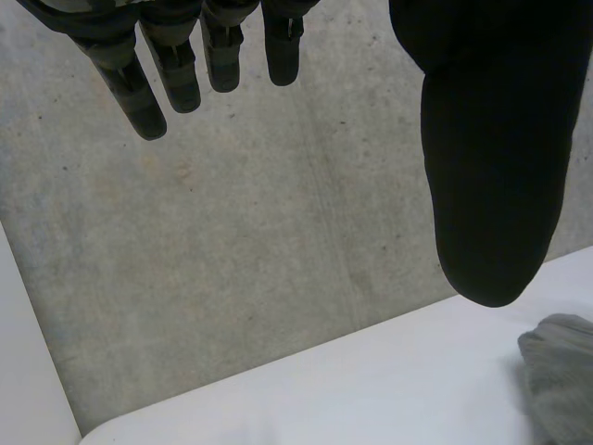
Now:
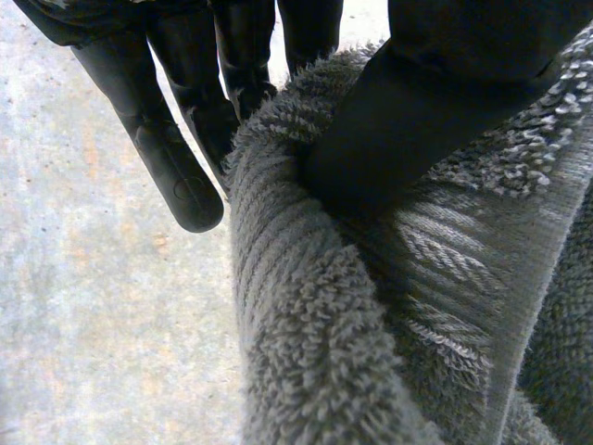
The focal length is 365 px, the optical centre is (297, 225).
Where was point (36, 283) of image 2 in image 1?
[68, 222]
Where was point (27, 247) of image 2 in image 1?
[52, 188]
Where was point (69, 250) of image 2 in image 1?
[95, 187]
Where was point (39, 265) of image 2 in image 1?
[67, 205]
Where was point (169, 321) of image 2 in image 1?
[202, 250]
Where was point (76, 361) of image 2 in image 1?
[119, 294]
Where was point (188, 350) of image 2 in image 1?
[224, 277]
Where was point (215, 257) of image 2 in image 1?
[240, 184]
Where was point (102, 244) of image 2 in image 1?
[125, 179]
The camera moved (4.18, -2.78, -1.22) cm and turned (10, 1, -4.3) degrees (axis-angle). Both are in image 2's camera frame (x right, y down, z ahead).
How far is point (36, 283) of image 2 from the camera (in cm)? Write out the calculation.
Match in image 1: (68, 222)
Lens distortion: small
Without the rotation = (68, 222) rotated by (-10, -1, 4.3) degrees = (55, 269)
Disparity in x = 55 - 36 = 19 px
Pixels from centre = 55 - 297 = -242 px
Depth = (focal length × move right - pixels from centre × move ahead) / disparity = (365 × 4.18 - (-242) × (-1.22)) / 19 = (1525.7 - 295.24) / 19 = 1230.46 / 19 = 64.8 cm
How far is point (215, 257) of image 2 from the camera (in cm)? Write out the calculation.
Match in image 1: (240, 184)
Lens distortion: small
Without the rotation = (240, 184) rotated by (-10, -1, 4.3) degrees = (235, 243)
Disparity in x = 235 - 215 = 20 px
Pixels from centre = 235 - 297 = -62 px
Depth = (focal length × move right - pixels from centre × move ahead) / disparity = (365 × 4.18 - (-62) × (-1.22)) / 20 = (1525.7 - 75.64) / 20 = 1450.06 / 20 = 72.5 cm
